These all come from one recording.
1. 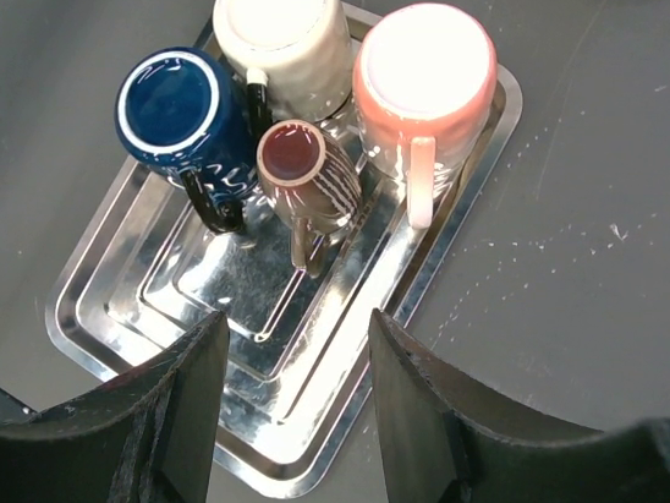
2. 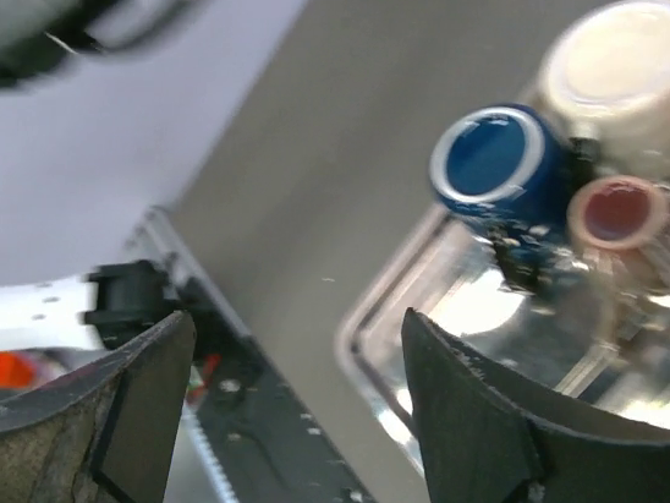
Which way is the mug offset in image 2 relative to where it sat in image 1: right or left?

right

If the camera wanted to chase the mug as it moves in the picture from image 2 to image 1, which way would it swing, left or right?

left

